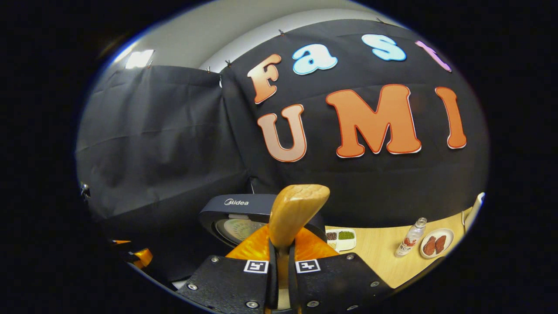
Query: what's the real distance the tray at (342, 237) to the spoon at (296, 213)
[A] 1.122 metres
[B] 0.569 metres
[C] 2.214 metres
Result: B
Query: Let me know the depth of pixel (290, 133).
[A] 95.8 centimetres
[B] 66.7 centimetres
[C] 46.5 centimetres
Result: B
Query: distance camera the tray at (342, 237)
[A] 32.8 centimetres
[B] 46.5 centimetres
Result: B
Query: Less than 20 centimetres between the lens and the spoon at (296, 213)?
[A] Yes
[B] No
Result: A
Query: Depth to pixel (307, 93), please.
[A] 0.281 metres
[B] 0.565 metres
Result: B
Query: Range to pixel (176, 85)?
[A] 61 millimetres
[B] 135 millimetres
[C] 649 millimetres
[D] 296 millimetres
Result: C
